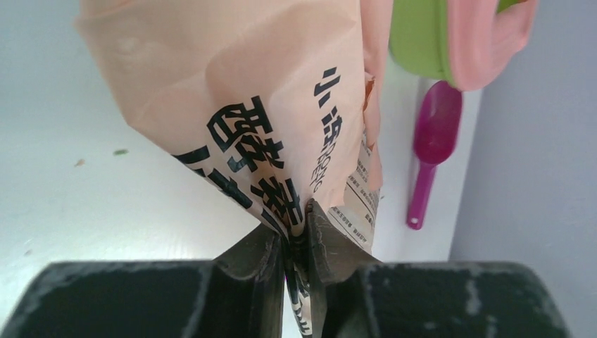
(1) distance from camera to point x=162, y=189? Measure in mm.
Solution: Close to 209 mm.
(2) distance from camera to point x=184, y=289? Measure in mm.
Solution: Close to 32 mm.
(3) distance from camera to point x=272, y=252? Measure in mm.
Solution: Close to 84 mm.
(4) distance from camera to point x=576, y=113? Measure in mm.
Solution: Close to 589 mm.
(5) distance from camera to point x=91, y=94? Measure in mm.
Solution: Close to 172 mm.
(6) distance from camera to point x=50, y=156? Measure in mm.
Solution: Close to 163 mm.
